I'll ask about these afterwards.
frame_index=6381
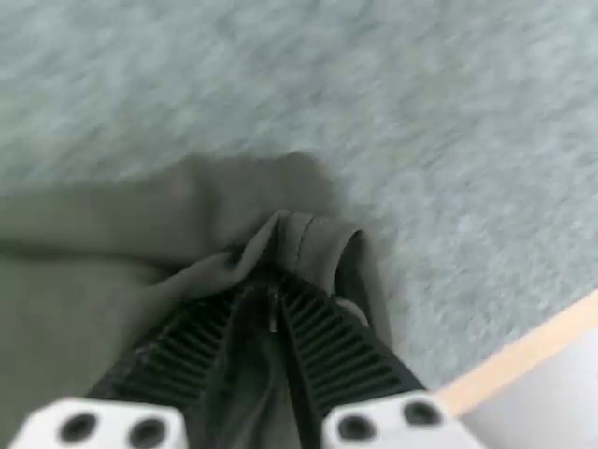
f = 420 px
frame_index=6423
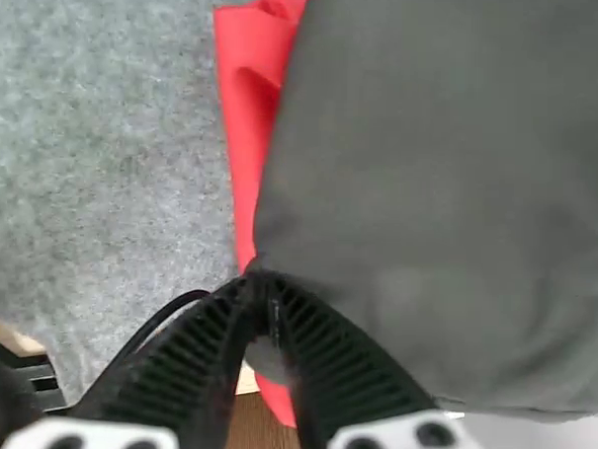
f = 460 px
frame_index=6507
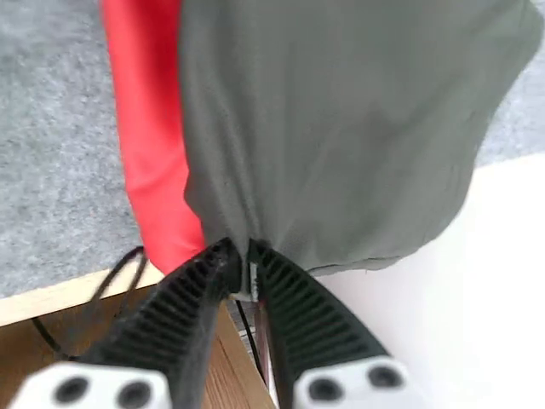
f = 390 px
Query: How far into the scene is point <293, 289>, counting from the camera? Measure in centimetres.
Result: 11cm
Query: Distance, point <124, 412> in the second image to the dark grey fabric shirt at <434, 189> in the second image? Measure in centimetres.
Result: 10cm
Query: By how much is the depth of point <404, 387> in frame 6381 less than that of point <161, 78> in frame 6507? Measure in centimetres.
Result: 6cm
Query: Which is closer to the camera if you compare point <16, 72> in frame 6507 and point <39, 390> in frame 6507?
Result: point <39, 390> in frame 6507
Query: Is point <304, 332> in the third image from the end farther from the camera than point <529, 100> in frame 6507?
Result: no
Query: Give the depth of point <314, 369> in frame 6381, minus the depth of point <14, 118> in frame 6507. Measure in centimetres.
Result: -5cm
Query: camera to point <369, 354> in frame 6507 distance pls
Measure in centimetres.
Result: 8cm
